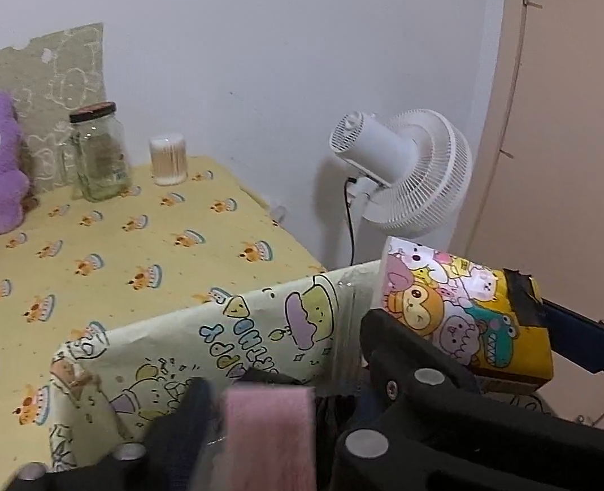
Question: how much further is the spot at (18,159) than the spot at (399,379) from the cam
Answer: Estimated 31.1 cm.

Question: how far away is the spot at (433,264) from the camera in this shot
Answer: I'd estimate 13.0 cm.

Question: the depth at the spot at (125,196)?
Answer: Close to 47.3 cm.

